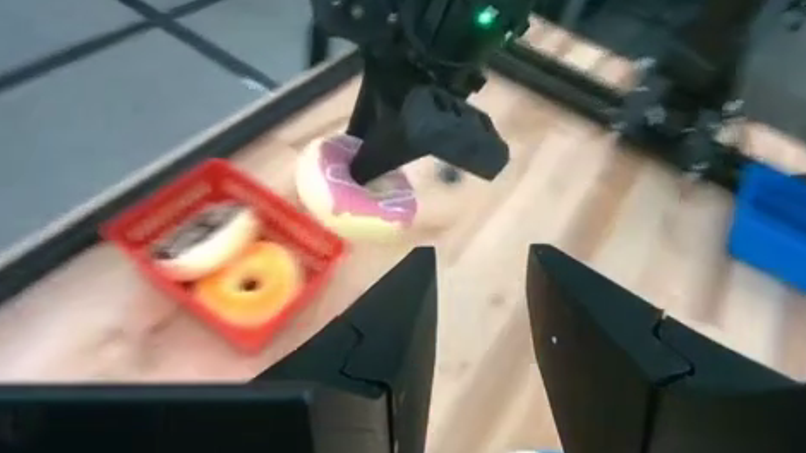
gap fingertips the red basket at pixel (215, 184)	42.3 cm
distance from camera to the donut at pixel (246, 292)	43.2 cm
the donut at pixel (246, 292) lateral offset	left: 16.0 cm
